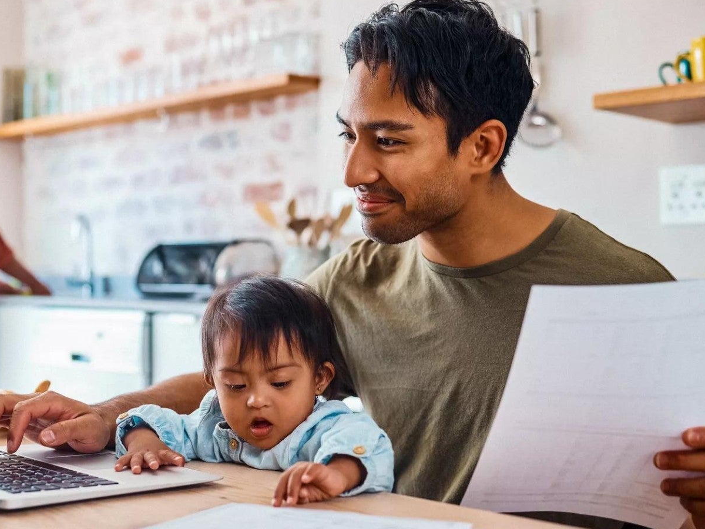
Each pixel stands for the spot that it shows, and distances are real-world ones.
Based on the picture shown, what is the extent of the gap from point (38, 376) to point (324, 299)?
239 cm

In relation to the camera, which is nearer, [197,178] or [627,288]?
[627,288]

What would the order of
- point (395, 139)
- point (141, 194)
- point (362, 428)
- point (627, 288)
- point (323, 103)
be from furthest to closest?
point (141, 194)
point (323, 103)
point (395, 139)
point (362, 428)
point (627, 288)

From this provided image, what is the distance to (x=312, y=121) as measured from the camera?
3657 mm

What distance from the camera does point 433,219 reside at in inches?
58.6

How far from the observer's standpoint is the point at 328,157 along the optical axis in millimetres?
3497

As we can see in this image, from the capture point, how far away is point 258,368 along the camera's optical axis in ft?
4.30

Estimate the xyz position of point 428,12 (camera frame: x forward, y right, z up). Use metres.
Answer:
(1.51, 0.11, 0.37)

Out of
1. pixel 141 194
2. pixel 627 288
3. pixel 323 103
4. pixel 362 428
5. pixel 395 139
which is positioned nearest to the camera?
pixel 627 288

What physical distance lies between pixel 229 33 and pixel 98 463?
3.04 m

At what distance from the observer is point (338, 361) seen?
5.19 ft

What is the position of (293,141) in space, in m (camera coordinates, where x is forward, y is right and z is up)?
(3.74, -0.22, 0.45)

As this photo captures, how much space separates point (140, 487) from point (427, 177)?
66cm

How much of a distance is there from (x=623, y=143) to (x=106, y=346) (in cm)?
180

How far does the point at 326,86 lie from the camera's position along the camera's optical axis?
11.6 feet

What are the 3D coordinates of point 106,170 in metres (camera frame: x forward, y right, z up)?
(4.60, -1.13, 0.43)

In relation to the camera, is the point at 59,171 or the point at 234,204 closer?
the point at 234,204

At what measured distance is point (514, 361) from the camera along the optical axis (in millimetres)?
986

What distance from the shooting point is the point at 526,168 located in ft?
9.62

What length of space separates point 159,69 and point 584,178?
7.11 feet

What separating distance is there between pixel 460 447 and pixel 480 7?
0.66m

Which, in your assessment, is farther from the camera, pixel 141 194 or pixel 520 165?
pixel 141 194

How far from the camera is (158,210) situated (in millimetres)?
4327
